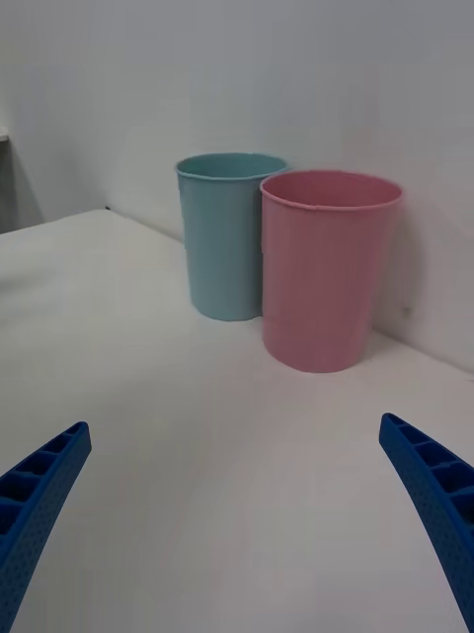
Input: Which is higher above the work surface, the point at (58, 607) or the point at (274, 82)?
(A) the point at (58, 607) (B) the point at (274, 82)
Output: (B)
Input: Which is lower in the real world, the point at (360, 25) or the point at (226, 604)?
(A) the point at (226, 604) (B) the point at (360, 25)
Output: (A)
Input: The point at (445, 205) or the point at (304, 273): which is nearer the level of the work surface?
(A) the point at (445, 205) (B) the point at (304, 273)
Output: (B)
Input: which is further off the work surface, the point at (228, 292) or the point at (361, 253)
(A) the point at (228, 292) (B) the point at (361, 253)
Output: (B)
